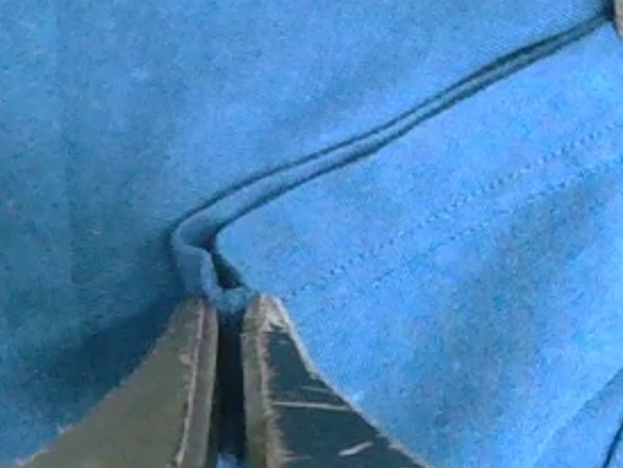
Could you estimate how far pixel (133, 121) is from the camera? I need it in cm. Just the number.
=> 14.5
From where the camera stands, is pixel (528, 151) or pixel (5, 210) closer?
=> pixel (5, 210)
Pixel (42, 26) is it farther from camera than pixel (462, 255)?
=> nope
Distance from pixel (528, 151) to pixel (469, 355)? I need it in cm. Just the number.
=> 3.9
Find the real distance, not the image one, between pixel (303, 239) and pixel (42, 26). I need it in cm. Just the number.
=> 5.6
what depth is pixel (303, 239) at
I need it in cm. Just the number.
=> 15.4
